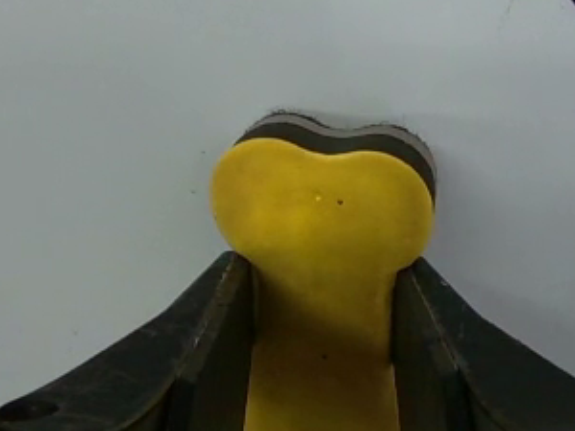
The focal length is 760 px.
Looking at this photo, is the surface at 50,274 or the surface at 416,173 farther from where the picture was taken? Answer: the surface at 50,274
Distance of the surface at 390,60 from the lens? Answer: ~14 cm
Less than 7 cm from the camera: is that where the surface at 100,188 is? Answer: no
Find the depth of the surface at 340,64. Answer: ~14 cm
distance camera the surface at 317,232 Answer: ~13 cm
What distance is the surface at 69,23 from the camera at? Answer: ~13 cm
